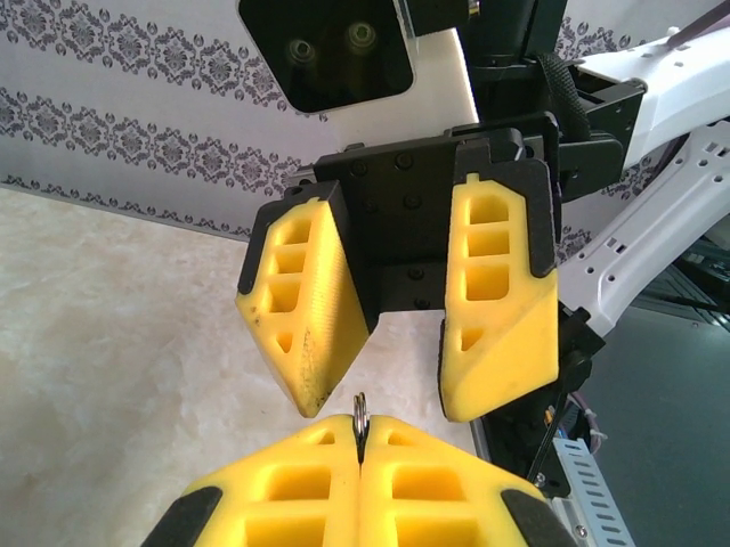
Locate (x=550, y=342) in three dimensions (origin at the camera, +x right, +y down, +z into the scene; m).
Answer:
(0.046, 0.015, 0.106)

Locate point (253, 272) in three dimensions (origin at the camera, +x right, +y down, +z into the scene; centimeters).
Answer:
(-3.1, -0.1, 13.4)

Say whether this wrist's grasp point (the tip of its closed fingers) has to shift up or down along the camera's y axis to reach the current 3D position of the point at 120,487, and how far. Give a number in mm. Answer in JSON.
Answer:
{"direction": "down", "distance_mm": 122}

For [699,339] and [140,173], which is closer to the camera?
[140,173]

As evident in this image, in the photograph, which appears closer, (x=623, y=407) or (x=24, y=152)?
(x=623, y=407)

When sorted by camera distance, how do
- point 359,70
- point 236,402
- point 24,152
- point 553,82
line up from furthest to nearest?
point 24,152
point 236,402
point 553,82
point 359,70

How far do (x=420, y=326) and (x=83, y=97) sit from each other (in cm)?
56.6

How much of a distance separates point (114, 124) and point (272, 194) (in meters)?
0.244

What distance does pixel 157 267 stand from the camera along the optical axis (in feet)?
1.804

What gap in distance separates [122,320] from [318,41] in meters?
0.425

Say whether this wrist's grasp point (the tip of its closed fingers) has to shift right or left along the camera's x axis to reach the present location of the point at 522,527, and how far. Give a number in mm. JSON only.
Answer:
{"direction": "right", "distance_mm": 20}

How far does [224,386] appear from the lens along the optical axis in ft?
1.402

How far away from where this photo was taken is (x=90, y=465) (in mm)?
336

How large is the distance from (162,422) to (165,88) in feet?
1.522

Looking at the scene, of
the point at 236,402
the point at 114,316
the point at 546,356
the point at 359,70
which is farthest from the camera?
the point at 114,316

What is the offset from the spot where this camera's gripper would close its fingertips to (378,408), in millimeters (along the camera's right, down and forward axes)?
(20, 98, 357)

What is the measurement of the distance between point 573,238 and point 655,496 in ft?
1.336

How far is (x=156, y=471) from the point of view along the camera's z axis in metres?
0.345

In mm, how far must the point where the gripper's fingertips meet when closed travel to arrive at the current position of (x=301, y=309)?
41

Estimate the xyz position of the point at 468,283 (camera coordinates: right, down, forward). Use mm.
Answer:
(27, 1, 111)

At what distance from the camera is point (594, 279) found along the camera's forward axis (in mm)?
388

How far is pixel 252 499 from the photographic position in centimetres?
6.2

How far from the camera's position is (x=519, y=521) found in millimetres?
57

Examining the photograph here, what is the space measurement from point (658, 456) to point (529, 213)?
528 millimetres

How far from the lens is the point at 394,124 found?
15.3 cm

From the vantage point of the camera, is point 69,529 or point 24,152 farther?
point 24,152

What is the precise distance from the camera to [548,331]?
0.342ft
